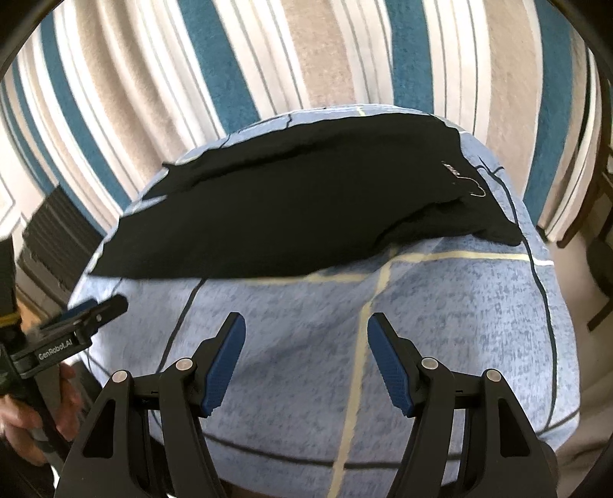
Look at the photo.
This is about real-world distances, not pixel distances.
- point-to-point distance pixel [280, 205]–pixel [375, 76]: 47.0cm
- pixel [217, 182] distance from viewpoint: 33.3cm
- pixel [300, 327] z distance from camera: 15.9cm
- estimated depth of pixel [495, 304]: 12.7cm
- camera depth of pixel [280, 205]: 24.4cm
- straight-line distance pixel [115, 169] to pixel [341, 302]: 94.3cm
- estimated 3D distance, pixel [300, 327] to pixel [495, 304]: 14.5cm
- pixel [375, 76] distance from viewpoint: 43.1cm
